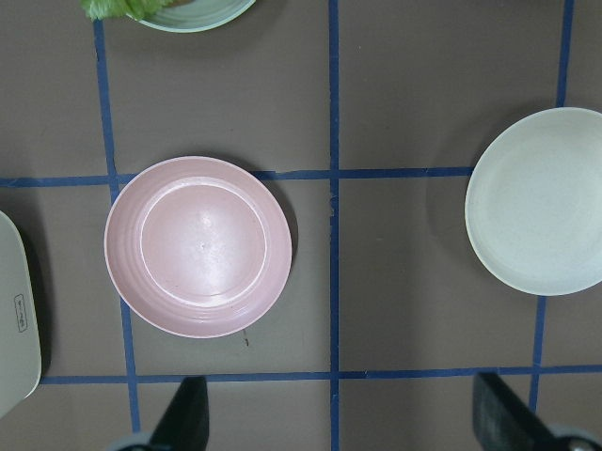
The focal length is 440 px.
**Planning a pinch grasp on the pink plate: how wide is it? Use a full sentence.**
The breadth of the pink plate is about 20.5 centimetres.

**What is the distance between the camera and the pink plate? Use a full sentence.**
The distance between the lens and the pink plate is 49.4 centimetres.

